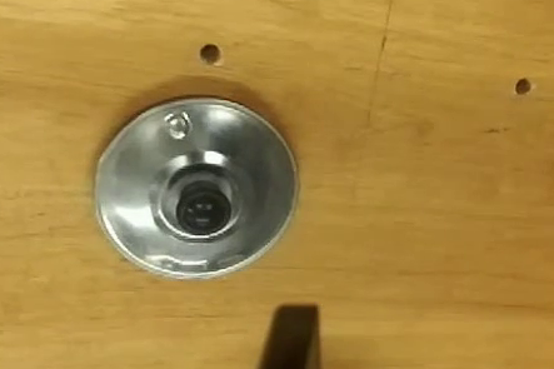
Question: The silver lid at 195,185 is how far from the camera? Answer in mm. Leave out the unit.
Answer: 424

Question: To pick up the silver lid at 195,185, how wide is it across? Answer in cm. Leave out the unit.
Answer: 9.3

